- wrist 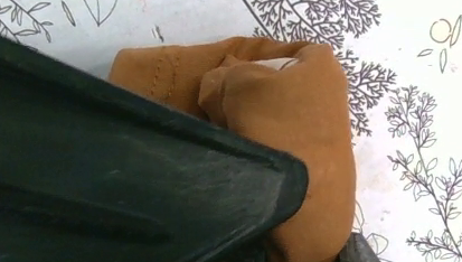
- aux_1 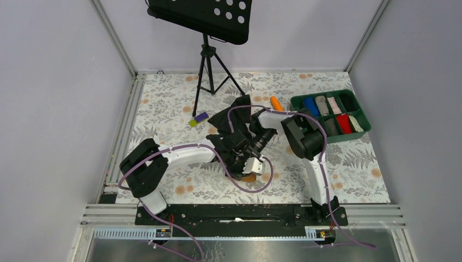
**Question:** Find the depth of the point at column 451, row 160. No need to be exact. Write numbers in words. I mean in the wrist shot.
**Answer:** six inches

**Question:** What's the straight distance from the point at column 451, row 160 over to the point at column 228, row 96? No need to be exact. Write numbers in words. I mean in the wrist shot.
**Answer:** four inches

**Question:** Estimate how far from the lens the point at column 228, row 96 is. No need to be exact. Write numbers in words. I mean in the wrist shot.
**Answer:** five inches

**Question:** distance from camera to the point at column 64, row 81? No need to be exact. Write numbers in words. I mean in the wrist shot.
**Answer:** three inches

